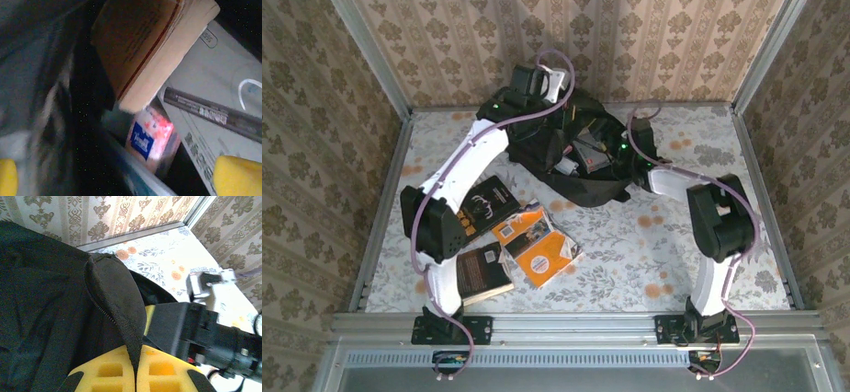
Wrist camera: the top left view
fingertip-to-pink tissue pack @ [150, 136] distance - 14 cm
